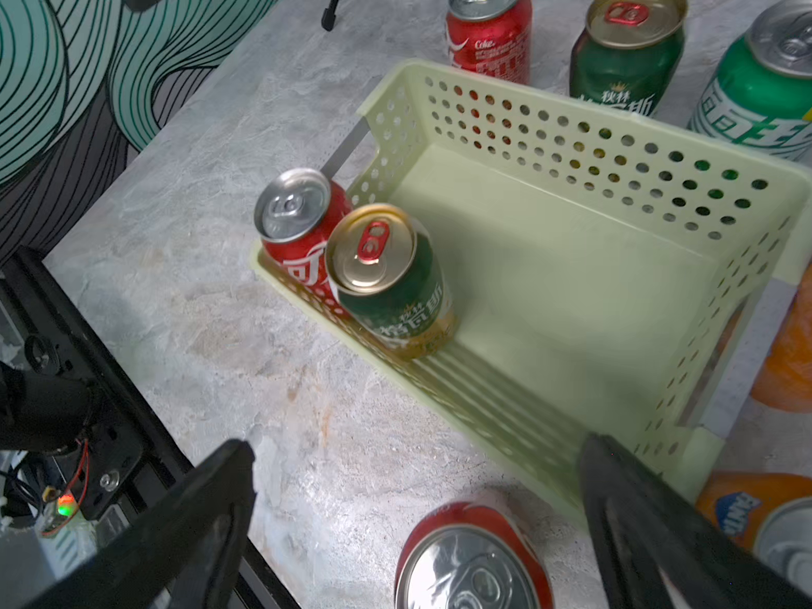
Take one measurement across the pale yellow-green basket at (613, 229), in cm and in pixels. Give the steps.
Actual size ≈ 30.9 cm
Edge pixels: (364, 101), (749, 388)
Apparent size = sqrt((749 - 364)^2 + (388 - 101)^2) = 480 px
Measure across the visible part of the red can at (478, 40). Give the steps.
Actual size ≈ 6.6 cm
Edge pixels: (447, 39), (530, 42)
Apparent size = sqrt((530 - 447)^2 + (42 - 39)^2) = 83 px
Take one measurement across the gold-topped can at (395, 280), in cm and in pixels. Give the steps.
Actual size ≈ 6.2 cm
Edge pixels: (339, 302), (438, 264)
Apparent size = sqrt((438 - 339)^2 + (302 - 264)^2) = 106 px
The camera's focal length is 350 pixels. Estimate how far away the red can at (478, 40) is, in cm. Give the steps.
Distance from the camera = focal length * actual size / apparent size = 350 * 6.6 / 83 = 27.8 cm
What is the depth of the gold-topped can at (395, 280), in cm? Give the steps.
Distance from the camera = focal length * actual size / apparent size = 350 * 6.2 / 106 = 20.5 cm
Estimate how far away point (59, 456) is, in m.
0.332
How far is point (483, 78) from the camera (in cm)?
26.4
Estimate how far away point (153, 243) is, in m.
0.442
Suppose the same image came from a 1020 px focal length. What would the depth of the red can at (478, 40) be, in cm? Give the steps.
Distance from the camera = focal length * actual size / apparent size = 1020 * 6.6 / 83 = 81.1 cm
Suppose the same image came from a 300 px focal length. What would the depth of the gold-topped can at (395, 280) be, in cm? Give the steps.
Distance from the camera = focal length * actual size / apparent size = 300 * 6.2 / 106 = 17.5 cm
